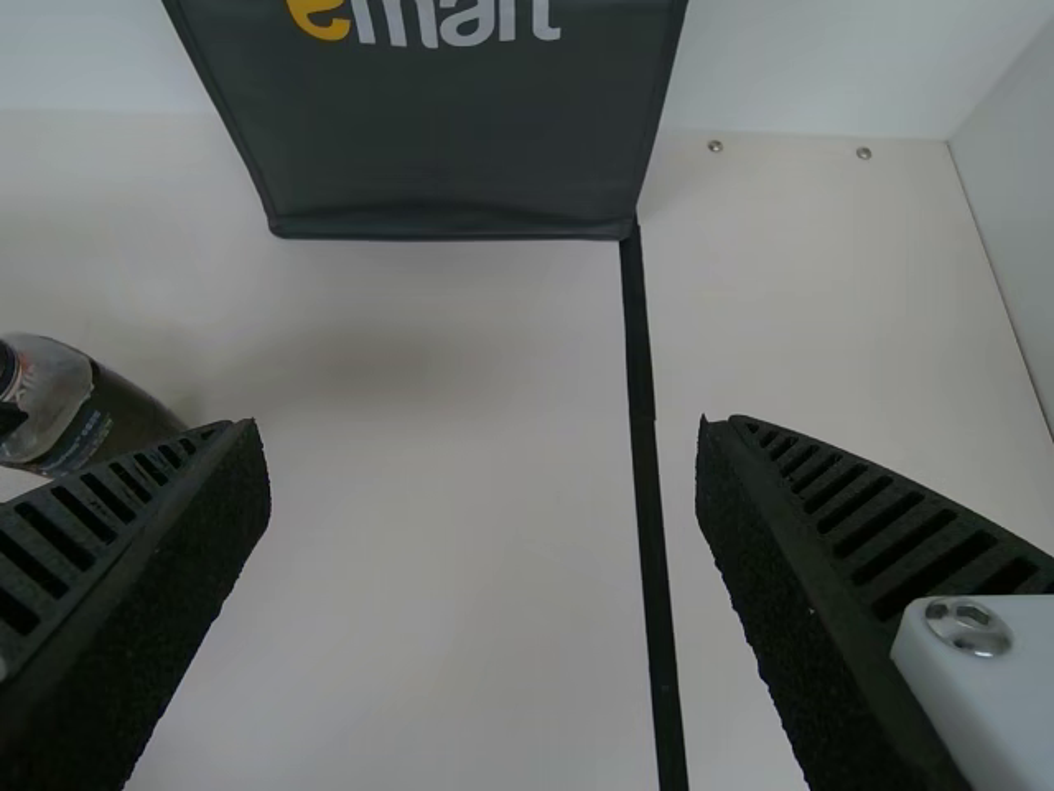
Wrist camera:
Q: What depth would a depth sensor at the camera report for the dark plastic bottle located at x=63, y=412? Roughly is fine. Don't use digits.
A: Thirty-two centimetres.
